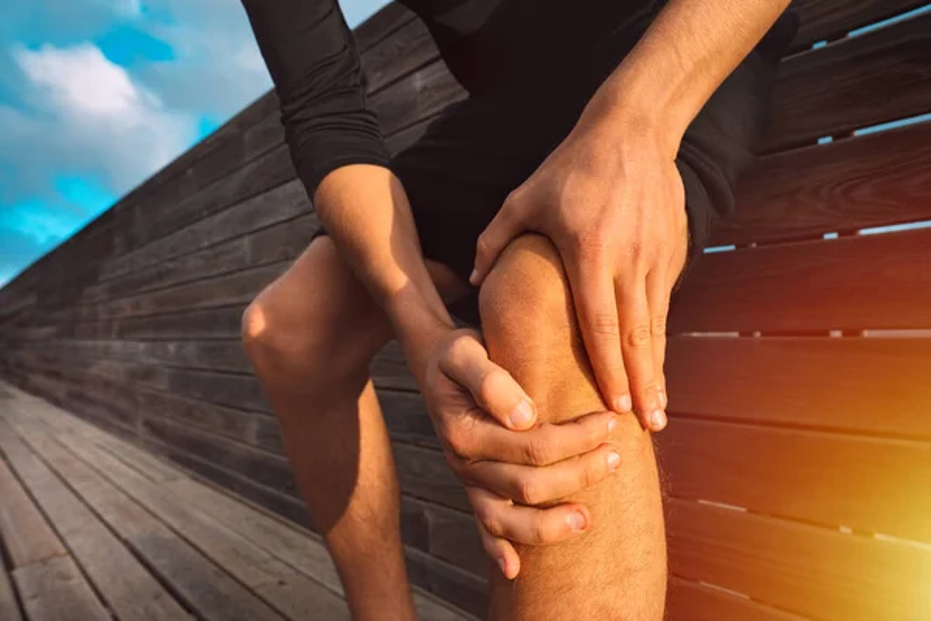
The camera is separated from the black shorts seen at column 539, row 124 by 21.1 inches.
